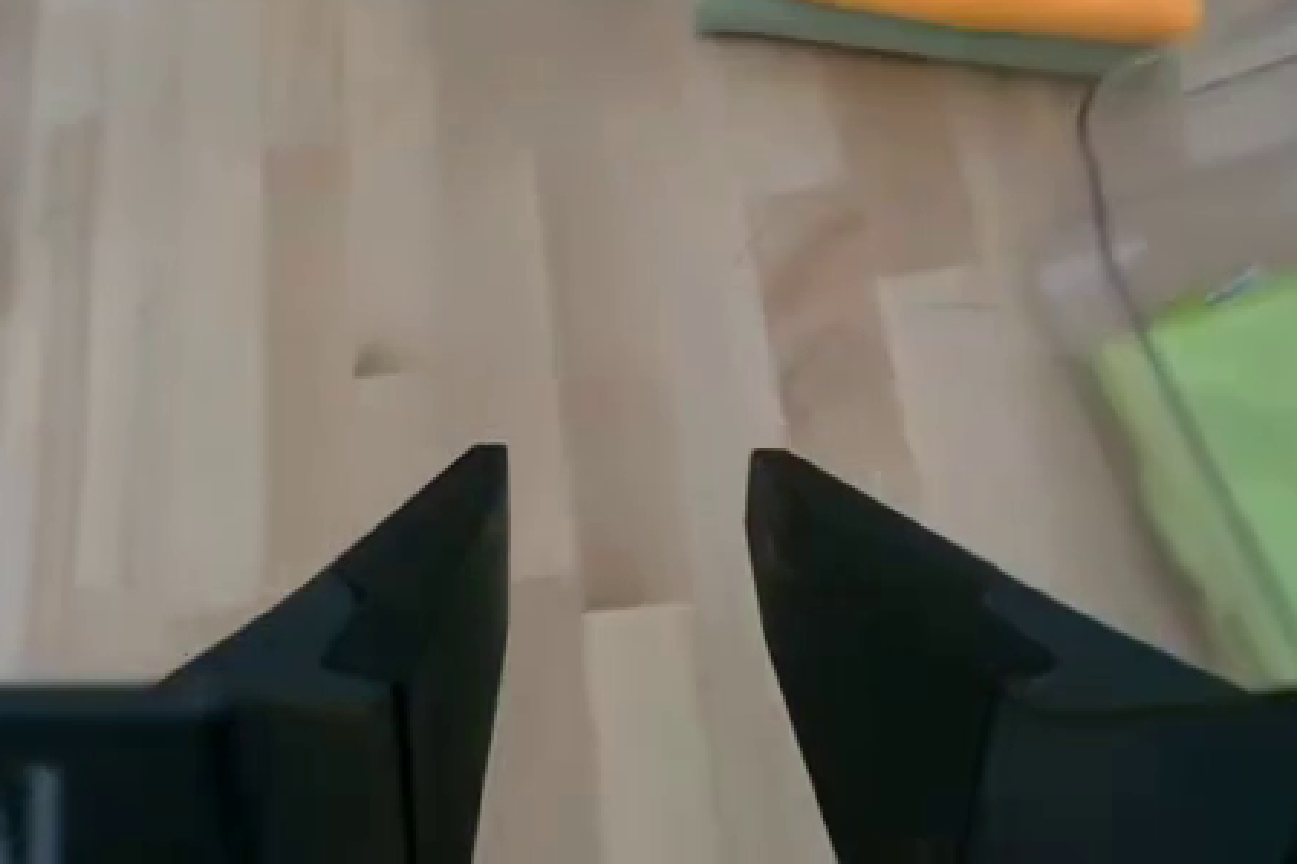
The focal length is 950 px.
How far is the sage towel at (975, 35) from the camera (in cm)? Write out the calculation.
Physical span ~ 18.6 cm
Edges: (701, 3), (1131, 54)
Span in the image = sqrt((1131 - 701)**2 + (54 - 3)**2) = 433 px
Depth = focal length * physical span / span in the image = 950 * 18.6 / 433 = 40.8 cm
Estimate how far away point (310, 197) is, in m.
0.47
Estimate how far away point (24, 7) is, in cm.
54.9
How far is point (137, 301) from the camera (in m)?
0.47
